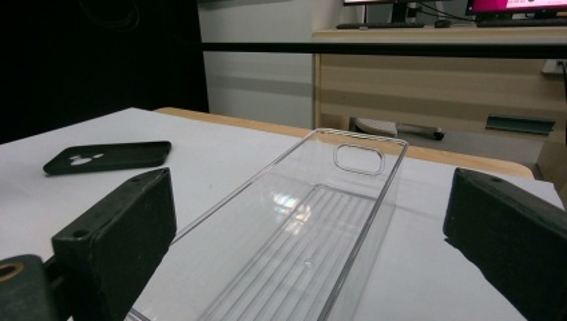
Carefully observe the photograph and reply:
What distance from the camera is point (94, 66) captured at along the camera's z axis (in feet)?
4.427

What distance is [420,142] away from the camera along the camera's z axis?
1.959m

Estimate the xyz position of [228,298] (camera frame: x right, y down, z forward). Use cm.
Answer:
(-4.0, 10.2, 21.3)

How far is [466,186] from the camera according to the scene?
0.085 m

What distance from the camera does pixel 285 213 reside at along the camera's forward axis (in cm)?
29.4

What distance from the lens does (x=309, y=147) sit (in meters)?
0.314

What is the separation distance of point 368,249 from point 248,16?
5.313ft

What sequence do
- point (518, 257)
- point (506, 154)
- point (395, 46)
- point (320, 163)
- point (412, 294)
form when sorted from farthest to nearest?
1. point (506, 154)
2. point (395, 46)
3. point (320, 163)
4. point (412, 294)
5. point (518, 257)

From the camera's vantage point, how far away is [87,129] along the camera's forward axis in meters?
0.589

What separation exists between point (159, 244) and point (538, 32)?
4.687ft

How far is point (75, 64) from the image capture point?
4.219ft

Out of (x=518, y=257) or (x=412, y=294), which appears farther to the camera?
(x=412, y=294)

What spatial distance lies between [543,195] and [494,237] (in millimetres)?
340

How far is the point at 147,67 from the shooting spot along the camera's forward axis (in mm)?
1548

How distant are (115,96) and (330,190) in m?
1.473

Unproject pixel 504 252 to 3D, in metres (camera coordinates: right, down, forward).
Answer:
(0.056, 0.023, 0.073)

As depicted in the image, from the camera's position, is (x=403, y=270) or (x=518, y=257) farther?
(x=403, y=270)

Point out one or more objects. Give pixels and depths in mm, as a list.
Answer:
- tray (321, 221): 292 mm
- phone case (107, 157): 454 mm
